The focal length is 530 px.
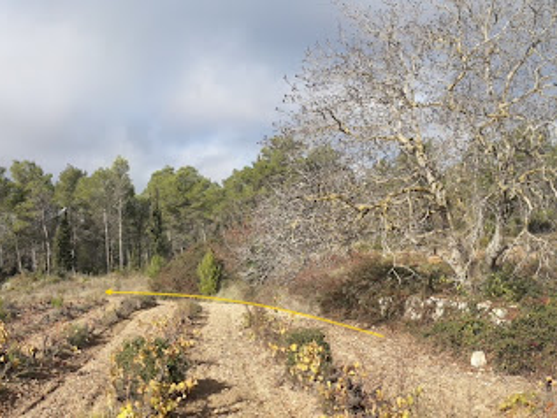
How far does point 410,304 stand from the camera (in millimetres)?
11101

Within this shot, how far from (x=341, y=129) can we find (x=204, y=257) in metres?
11.8

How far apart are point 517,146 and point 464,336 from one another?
139 inches

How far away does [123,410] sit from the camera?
5.29 metres

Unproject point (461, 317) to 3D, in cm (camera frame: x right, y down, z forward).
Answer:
(301, 181, 936)

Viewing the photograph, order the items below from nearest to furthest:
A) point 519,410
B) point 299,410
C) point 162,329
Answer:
1. point 519,410
2. point 299,410
3. point 162,329

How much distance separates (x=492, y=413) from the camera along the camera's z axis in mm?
5914

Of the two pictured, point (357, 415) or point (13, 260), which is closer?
point (357, 415)

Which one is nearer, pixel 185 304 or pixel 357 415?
pixel 357 415

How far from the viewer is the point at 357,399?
18.6 feet

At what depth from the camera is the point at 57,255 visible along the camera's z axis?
1395 inches

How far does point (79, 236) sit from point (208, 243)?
2593 centimetres

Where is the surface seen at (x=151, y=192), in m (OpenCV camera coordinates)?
(-9.95, -1.30, 40.90)

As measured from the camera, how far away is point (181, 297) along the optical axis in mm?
20417

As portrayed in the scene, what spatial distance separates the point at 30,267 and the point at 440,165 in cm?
4826

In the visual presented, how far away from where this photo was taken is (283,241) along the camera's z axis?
979 centimetres

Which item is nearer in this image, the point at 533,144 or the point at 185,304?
the point at 533,144

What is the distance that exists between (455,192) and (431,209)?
0.54 meters

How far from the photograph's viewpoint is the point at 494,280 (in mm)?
9890

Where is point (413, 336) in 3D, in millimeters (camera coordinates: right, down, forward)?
(2434, 2340, 10171)

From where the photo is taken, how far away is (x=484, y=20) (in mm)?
9984

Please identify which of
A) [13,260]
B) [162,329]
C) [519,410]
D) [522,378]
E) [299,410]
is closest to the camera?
[519,410]

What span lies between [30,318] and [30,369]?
7.48 meters
